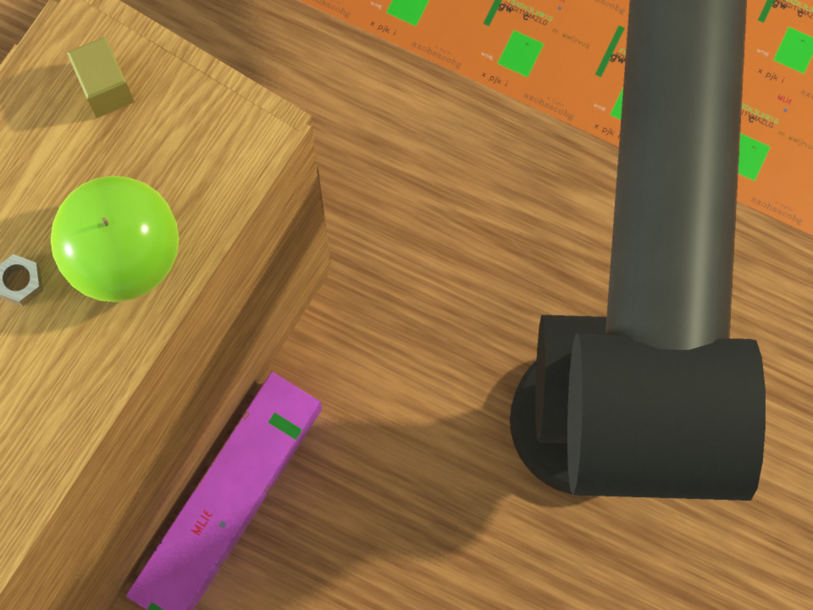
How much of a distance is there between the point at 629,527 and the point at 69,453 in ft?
1.779

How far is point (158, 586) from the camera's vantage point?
146.8 cm

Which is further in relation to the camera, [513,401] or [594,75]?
[594,75]

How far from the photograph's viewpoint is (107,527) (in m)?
1.305

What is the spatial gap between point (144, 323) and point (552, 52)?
1.437 metres

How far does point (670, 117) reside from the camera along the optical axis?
1093 mm

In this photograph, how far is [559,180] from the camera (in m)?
1.581

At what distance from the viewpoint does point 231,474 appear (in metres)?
1.487

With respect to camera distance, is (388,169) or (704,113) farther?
(388,169)

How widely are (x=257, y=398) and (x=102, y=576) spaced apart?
0.637ft

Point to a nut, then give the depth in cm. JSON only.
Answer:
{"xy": [30, 288], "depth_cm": 114.8}

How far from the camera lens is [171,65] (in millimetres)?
1193

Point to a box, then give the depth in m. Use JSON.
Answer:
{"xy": [226, 497], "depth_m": 1.483}

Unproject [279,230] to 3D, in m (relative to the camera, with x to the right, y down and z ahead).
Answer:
(-0.085, -0.050, 1.279)

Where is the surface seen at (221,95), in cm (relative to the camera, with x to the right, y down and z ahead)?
(-11.5, -13.0, 118.9)

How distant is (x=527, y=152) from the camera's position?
5.203 ft

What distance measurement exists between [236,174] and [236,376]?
11.50 inches

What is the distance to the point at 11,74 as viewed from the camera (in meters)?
1.191

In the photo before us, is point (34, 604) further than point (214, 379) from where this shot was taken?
No
